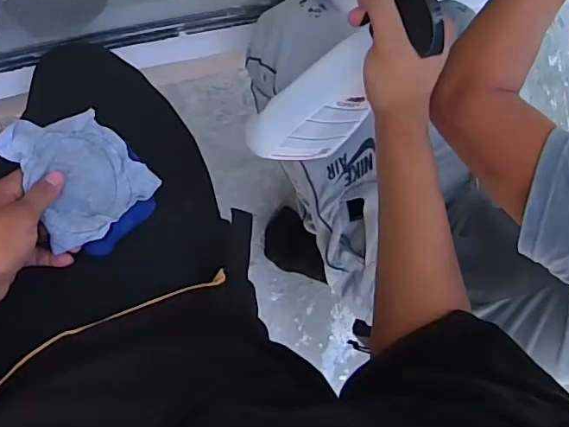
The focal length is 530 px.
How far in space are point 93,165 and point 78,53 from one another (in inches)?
7.19

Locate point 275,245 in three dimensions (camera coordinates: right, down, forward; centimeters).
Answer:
(-1.5, 5.6, 95.6)

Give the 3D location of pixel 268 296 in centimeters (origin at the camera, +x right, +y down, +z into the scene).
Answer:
(-2.3, 14.6, 94.6)

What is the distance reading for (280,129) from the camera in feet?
1.663

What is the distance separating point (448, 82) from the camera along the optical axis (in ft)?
1.468

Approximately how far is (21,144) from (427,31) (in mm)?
344

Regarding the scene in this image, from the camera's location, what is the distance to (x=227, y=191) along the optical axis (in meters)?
0.896

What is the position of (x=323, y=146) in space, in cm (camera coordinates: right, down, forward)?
(4.1, -6.7, 54.6)

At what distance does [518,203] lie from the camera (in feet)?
1.375

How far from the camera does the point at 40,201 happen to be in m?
0.400

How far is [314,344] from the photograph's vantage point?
1016mm

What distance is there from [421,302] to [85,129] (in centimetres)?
33.6

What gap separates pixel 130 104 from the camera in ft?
1.890

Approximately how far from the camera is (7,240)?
0.367m

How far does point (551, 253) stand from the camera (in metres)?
0.402
